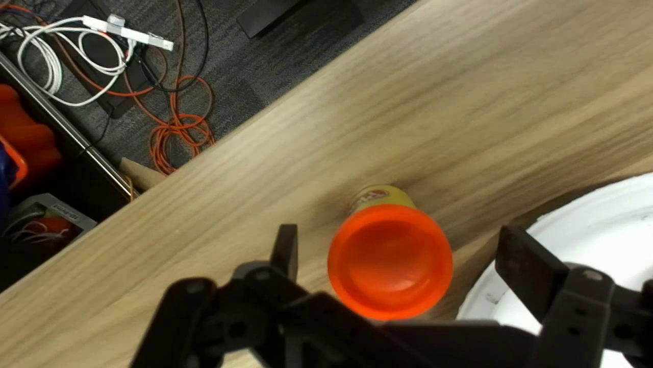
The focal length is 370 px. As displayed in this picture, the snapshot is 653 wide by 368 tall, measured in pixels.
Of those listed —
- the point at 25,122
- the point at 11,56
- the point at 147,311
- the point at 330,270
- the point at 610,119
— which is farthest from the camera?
the point at 11,56

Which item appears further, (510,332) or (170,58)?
(170,58)

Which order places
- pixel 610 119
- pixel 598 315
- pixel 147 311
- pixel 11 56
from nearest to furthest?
pixel 598 315
pixel 610 119
pixel 147 311
pixel 11 56

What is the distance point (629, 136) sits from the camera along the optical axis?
18.2cm

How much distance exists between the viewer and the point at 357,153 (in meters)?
0.19

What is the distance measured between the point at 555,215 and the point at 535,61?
0.238ft

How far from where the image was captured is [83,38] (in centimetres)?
121.0

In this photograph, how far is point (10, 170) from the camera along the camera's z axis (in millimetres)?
1029

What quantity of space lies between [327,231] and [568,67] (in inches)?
5.60

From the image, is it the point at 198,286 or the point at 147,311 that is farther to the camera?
the point at 147,311

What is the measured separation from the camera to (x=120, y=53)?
3.970 feet

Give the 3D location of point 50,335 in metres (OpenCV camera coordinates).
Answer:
(-0.184, 0.099, 0.248)

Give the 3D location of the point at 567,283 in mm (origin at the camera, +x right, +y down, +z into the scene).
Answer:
(71, 29, 111)

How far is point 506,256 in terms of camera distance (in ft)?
0.50

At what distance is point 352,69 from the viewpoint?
182 mm

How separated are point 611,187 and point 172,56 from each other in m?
1.30

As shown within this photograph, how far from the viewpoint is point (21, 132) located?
108.5cm

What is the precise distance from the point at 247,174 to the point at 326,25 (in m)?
1.08

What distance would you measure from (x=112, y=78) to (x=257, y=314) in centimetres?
139.4

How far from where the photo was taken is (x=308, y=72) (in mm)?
1208

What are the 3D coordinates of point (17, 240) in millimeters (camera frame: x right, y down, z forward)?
(-889, 154, 1069)

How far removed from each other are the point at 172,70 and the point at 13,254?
0.69 meters

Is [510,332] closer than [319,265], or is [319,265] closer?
[510,332]
